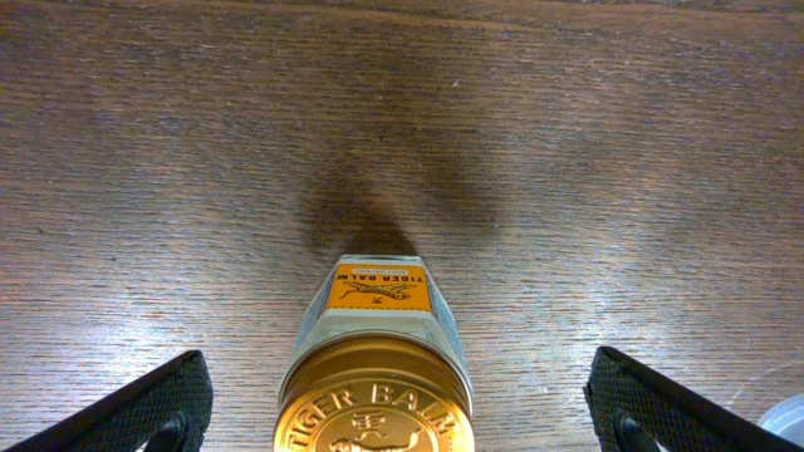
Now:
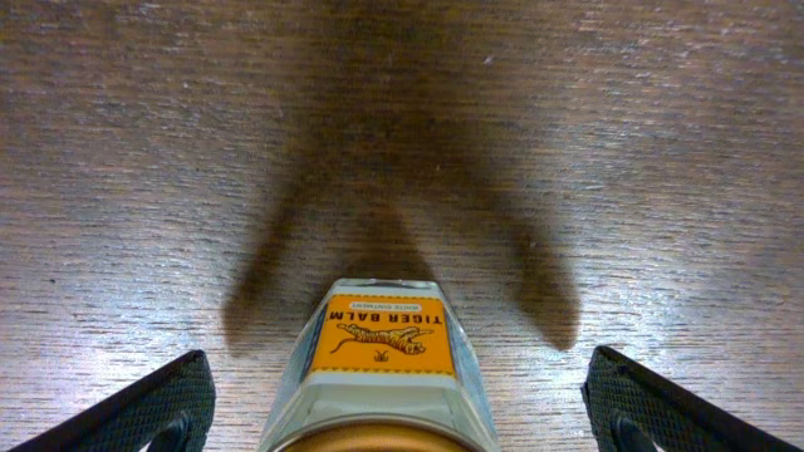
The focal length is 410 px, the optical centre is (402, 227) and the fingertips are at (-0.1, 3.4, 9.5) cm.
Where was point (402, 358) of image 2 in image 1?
[392, 301]
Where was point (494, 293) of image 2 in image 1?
[467, 266]
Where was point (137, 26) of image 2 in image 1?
[195, 61]
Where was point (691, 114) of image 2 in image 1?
[609, 123]
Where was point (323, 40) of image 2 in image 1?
[332, 70]
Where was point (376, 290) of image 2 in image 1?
[373, 261]
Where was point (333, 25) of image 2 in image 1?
[340, 59]
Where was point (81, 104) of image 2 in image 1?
[148, 118]
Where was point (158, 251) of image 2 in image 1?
[200, 234]
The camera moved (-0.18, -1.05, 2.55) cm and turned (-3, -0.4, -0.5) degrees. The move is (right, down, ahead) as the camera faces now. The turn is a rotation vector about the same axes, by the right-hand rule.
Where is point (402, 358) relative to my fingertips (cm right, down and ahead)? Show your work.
In image 1: (392, 301)
Lens distortion: small
Corrected for the turn = (392, 301) rotated by (3, 0.4, 0.5) degrees = (394, 279)
Shift in y = 279 - 358 = -79 px
Pixels from centre = 279 - 227 = 52 px
Depth = (focal length * move down - pixels from centre * move ahead) / shift = (410 * (-1.05) - 52 * 2.55) / (-79) = (-430.5 - 132.6) / (-79) = -563.1 / (-79) = 7.1 cm
Right of the camera = (x - centre x) * depth / focal length = (402 - 402) * 7.1 / 410 = 0.0 cm
Down from the camera = (y - centre y) * depth / focal length = (358 - 227) * 7.1 / 410 = 2.3 cm
From the fingertips = (right, down, depth) - fingertips = (0.0, 2.3, 7.1) - (-0.1, 3.4, 9.5) = (0.1, -1.1, -2.4) cm
Between the fingers? no
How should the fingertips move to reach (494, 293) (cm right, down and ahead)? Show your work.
In image 1: (467, 266)
Lens distortion: small
Corrected for the turn = (467, 266) rotated by (3, 0.4, 0.5) degrees = (469, 245)
Shift in y = 245 - 293 = -48 px
Pixels from centre = 245 - 227 = 18 px
Depth = (focal length * move down - pixels from centre * move ahead) / shift = (410 * (-1.05) - 18 * 2.55) / (-48) = (-430.5 - 45.9) / (-48) = -476.4 / (-48) = 9.9 cm
Right of the camera = (x - centre x) * depth / focal length = (494 - 402) * 9.9 / 410 = 2.2 cm
Down from the camera = (y - centre y) * depth / focal length = (293 - 227) * 9.9 / 410 = 1.6 cm
From the fingertips = (right, down, depth) - fingertips = (2.2, 1.6, 9.9) - (-0.1, 3.4, 9.5) = (2.3, -1.8, 0.4) cm
Between the fingers? maybe
